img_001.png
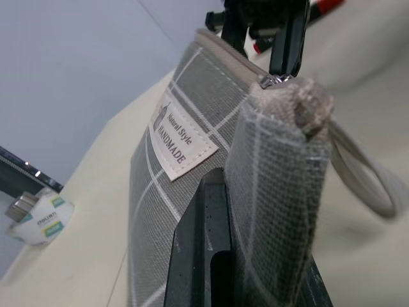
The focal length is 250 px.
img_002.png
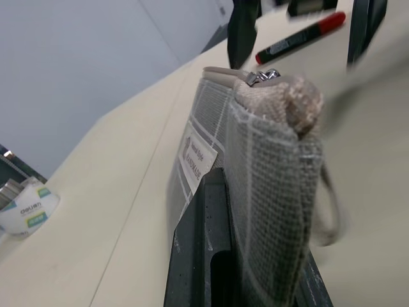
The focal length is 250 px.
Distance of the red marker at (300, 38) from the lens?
Roughly 32.8 centimeters
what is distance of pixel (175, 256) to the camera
Roughly 6.1 centimeters
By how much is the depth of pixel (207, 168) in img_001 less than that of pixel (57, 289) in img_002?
12.9 centimeters
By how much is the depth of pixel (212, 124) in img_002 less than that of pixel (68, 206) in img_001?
31.2 centimeters
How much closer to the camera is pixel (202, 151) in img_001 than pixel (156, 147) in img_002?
24.6 centimeters
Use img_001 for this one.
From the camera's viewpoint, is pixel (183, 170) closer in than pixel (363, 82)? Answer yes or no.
Yes
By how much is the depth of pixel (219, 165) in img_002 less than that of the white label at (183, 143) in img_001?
2.7 centimeters
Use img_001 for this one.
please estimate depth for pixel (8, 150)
Roughly 73.0 centimeters
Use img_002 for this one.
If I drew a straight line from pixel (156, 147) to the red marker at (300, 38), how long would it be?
Roughly 24.4 centimeters
